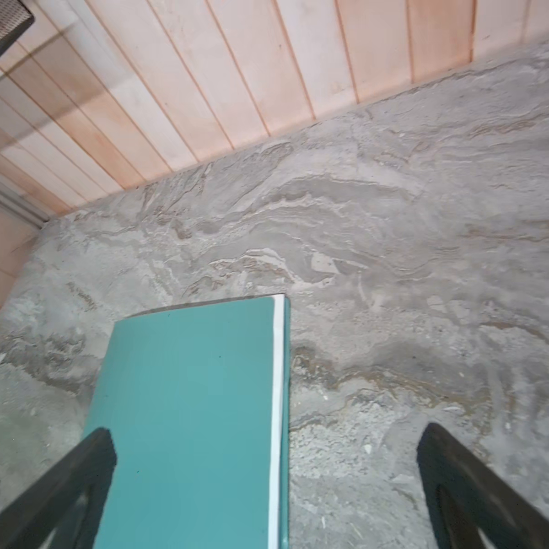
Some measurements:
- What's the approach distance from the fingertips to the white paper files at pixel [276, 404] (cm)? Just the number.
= 13.2
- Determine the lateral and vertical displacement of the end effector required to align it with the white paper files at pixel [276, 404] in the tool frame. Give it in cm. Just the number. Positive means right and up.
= [+1.7, -13.7]
